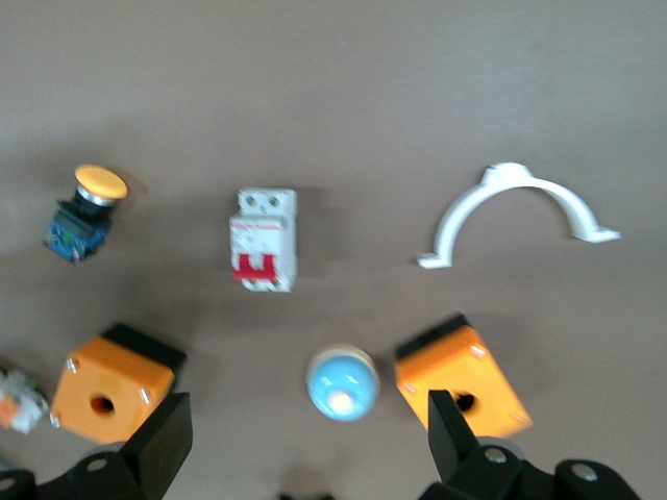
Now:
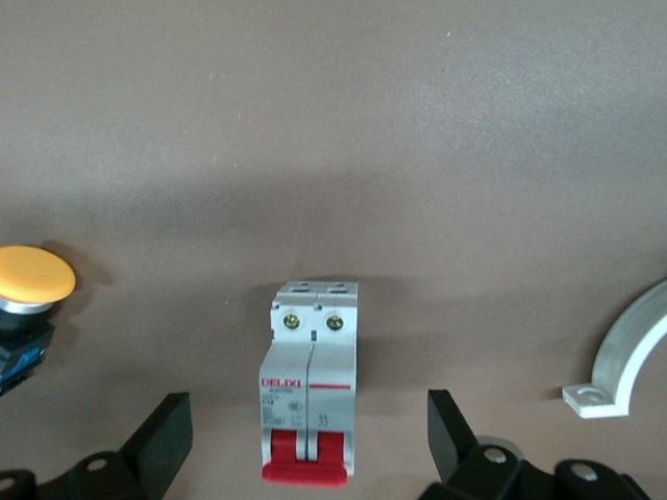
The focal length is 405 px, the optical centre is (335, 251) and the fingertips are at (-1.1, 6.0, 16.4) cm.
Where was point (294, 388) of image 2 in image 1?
[250, 228]
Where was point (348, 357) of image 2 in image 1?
[280, 217]
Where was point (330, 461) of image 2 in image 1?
[270, 269]
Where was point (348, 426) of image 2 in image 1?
[279, 251]
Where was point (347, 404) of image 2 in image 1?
[279, 238]
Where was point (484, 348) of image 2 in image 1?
[370, 230]
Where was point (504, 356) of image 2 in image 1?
[382, 235]
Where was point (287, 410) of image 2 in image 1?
[246, 242]
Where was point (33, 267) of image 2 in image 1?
[105, 177]
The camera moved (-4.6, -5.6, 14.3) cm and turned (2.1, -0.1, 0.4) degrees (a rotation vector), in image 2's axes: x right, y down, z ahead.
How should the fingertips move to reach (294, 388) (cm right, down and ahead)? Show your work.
Same point in image 1: (250, 228)
Lens distortion: small
With the camera's turn undone = (250, 228) rotated by (-2.1, 0.1, -0.4) degrees = (251, 243)
Parallax in y = 243 - 388 = -145 px
Pixels from centre = 243 - 251 = -8 px
Depth = (focal length * move down - pixels from centre * move ahead) / parallax = (405 * (-5.6) - (-8) * 14.3) / (-145) = (-2268 - (-114.4)) / (-145) = -2153.6 / (-145) = 14.9 cm
Right of the camera = (x - centre x) * depth / focal length = (294 - 335) * 14.9 / 405 = -1.5 cm
Down from the camera = (y - centre y) * depth / focal length = (388 - 251) * 14.9 / 405 = 5.0 cm
Offset = (right, down, depth) - fingertips = (-1.5, 5.0, 14.9) - (-1.1, 6.0, 16.4) = (-0.4, -1.0, -1.5) cm
Between the fingers? maybe
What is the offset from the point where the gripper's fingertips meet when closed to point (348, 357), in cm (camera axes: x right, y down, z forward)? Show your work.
Same point in image 1: (280, 217)
Lens distortion: small
With the camera's turn undone = (280, 217) rotated by (-2.1, 0.1, -0.4) degrees = (281, 232)
Parallax in y = 232 - 357 = -125 px
Pixels from centre = 232 - 251 = -19 px
Depth = (focal length * move down - pixels from centre * move ahead) / parallax = (405 * (-5.6) - (-19) * 14.3) / (-125) = (-2268 - (-271.7)) / (-125) = -1996.3 / (-125) = 16.0 cm
Right of the camera = (x - centre x) * depth / focal length = (348 - 335) * 16.0 / 405 = 0.5 cm
Down from the camera = (y - centre y) * depth / focal length = (357 - 251) * 16.0 / 405 = 4.2 cm
Offset = (right, down, depth) - fingertips = (0.5, 4.2, 16.0) - (-1.1, 6.0, 16.4) = (1.6, -1.8, -0.4) cm
Between the fingers? maybe
